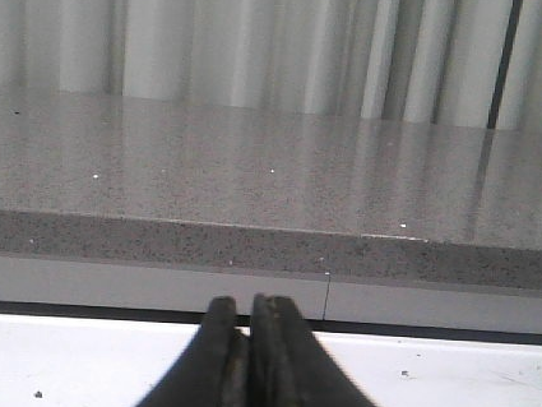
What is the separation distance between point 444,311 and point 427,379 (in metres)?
0.086

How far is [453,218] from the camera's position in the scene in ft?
1.993

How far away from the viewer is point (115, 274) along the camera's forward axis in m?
0.539

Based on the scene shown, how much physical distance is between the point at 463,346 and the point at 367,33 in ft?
2.336

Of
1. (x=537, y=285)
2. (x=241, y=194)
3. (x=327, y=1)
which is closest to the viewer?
(x=537, y=285)

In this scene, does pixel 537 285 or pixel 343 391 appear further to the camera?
pixel 537 285

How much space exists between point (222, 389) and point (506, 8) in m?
1.179

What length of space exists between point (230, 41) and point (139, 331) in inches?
27.92

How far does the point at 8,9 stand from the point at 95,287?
721 mm

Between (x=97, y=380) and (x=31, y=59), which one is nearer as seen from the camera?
(x=97, y=380)

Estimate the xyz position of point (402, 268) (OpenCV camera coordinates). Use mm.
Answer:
(114, 57, 549)

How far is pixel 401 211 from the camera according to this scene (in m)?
0.618

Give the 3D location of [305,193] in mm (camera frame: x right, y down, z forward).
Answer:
(35, -10, 642)

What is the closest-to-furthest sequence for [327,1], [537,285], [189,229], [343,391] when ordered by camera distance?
[343,391] < [189,229] < [537,285] < [327,1]

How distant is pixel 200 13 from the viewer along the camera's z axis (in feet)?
3.678

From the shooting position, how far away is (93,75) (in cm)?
111.2

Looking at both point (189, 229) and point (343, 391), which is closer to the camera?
point (343, 391)

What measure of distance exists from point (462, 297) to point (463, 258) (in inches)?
1.72

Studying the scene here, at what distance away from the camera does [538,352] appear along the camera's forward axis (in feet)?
1.881

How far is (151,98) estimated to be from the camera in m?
1.116

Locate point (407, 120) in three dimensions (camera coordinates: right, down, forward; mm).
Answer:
(256, -156, 1182)

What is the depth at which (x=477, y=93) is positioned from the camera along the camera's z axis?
46.10 inches

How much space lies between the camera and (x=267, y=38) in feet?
3.698
